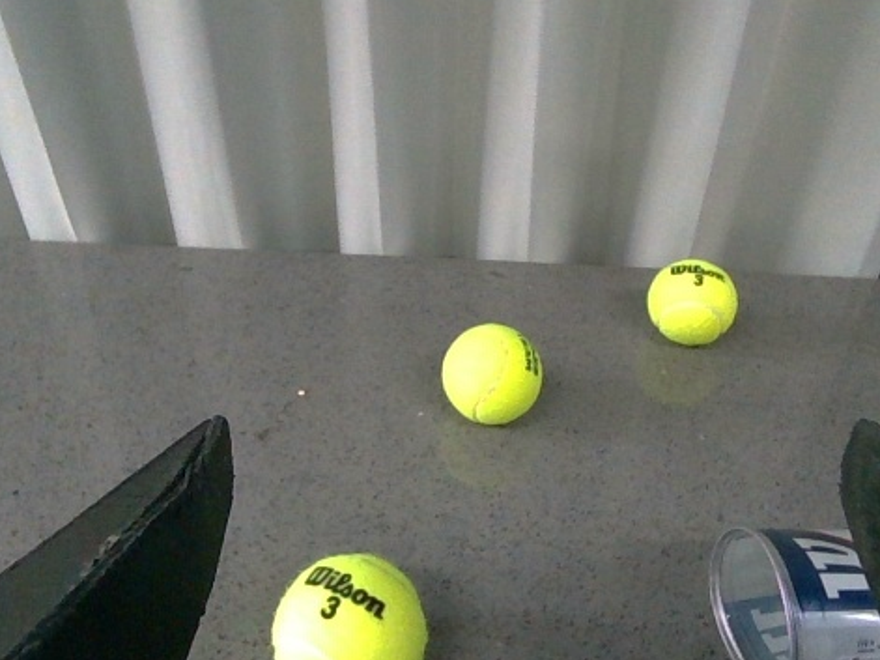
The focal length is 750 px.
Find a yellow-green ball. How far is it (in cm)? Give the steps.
Location: (348, 623)
Endpoints: (274, 654), (423, 617)
Apparent span = √((423 - 274)² + (654 - 617)²) = 154 px
Actual span ≈ 6.5 cm
Depth = focal length × actual span / apparent span = 750 × 6.5 / 154 = 31.7 cm
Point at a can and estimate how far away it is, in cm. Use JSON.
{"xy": [796, 617], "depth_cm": 30.0}
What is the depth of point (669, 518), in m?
0.45
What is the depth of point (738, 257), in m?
0.73
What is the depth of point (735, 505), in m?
0.46
